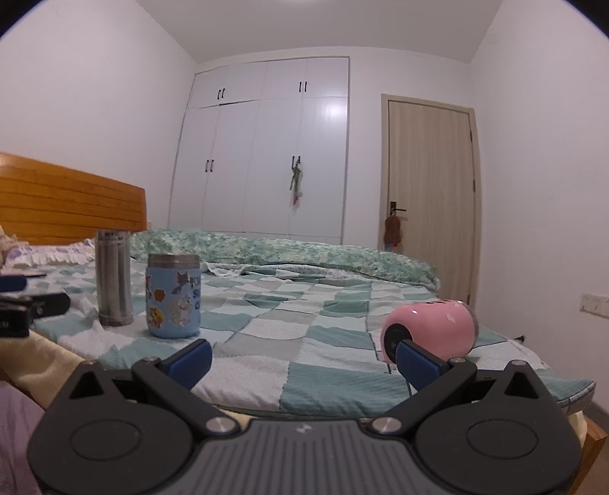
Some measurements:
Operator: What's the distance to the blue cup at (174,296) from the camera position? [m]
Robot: approx. 0.34 metres
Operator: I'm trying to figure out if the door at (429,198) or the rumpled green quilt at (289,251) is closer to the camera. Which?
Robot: the rumpled green quilt
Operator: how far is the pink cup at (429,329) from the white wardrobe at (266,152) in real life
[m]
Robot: approx. 2.52 metres
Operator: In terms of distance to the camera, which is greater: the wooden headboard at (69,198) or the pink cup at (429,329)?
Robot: the wooden headboard
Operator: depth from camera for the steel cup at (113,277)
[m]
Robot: approx. 0.36 metres
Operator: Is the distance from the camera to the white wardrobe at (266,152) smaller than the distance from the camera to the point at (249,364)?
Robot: nope
